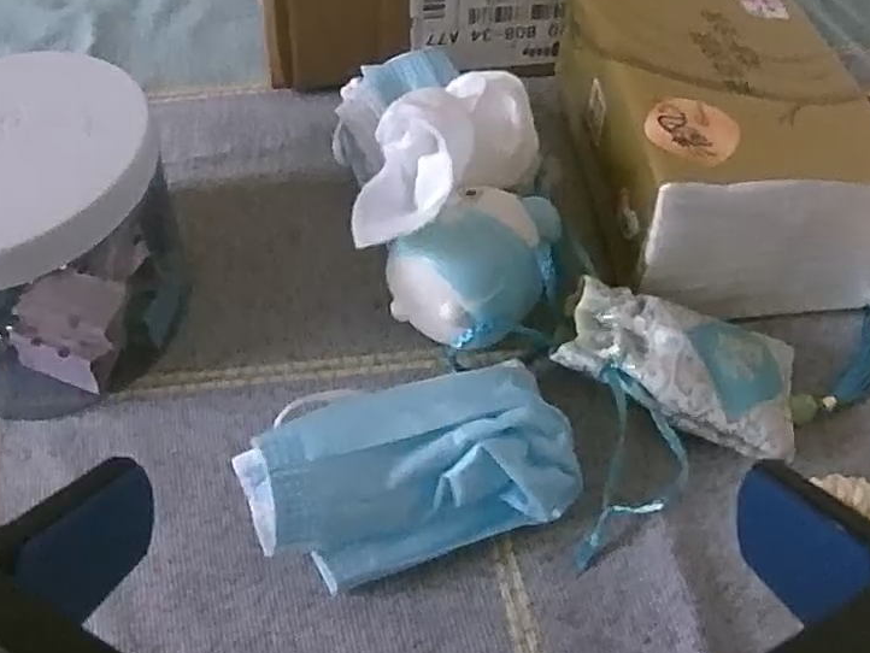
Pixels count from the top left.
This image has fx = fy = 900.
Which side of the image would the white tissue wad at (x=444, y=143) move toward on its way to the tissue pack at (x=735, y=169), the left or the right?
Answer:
right
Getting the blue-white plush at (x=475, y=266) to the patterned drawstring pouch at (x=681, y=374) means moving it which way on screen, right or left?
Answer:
right
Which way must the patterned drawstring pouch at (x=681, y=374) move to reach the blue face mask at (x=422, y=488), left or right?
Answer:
left
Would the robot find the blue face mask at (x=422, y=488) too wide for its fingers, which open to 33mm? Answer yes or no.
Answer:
yes
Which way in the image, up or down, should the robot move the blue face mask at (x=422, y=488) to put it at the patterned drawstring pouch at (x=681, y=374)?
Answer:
up
